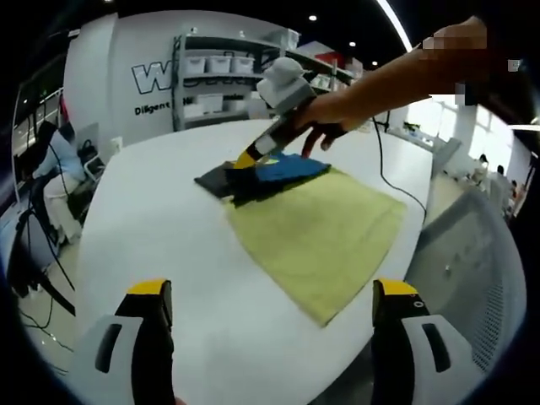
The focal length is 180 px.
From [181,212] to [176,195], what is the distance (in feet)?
0.218

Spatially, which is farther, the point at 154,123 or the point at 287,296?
the point at 154,123

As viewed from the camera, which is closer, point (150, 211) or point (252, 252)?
point (252, 252)

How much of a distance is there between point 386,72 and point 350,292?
31.2 cm

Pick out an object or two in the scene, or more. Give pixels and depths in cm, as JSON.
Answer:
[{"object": "round white table", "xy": [153, 219], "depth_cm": 27.0}, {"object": "flat yellow-green cloth template", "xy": [325, 227], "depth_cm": 28.7}, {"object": "garment", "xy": [261, 173], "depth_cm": 43.3}]

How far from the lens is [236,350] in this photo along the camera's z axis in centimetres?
12.6

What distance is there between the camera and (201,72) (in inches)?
63.40

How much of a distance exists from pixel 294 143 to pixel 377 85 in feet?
1.779

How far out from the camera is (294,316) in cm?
16.2

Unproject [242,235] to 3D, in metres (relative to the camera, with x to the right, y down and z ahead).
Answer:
(-0.046, 0.050, 0.260)

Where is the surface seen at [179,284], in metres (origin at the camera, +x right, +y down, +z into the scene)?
(-0.115, 0.101, 0.180)

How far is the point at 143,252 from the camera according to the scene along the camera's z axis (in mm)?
209

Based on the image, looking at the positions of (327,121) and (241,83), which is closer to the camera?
(327,121)

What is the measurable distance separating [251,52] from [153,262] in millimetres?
3405

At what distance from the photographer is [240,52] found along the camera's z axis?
2.189 metres

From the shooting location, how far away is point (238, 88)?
99.66 inches

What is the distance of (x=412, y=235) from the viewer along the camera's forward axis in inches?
10.70

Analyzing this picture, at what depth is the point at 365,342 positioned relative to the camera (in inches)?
5.10
